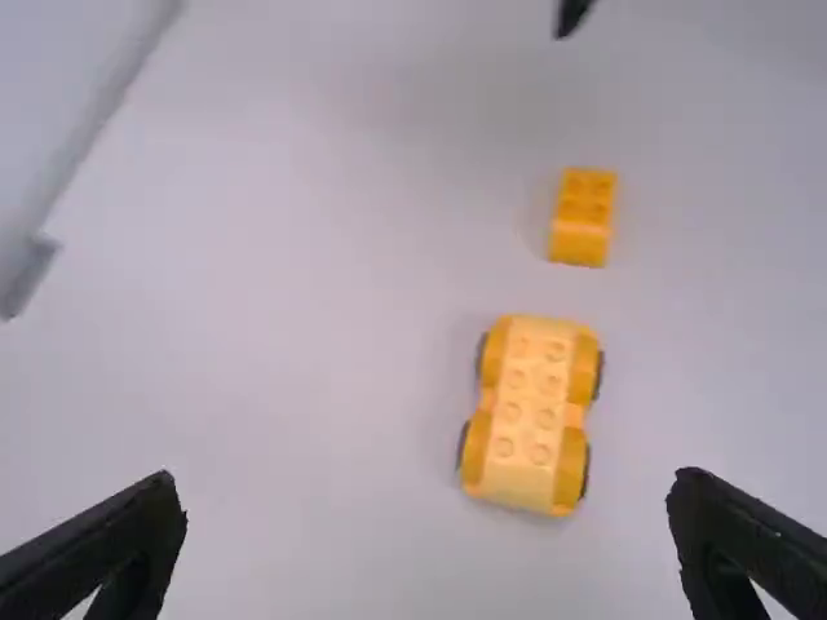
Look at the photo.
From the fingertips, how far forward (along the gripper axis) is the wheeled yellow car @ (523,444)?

10.6 centimeters.

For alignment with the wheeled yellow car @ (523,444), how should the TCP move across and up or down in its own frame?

Right: 4.4 centimeters / down: 7.8 centimeters.

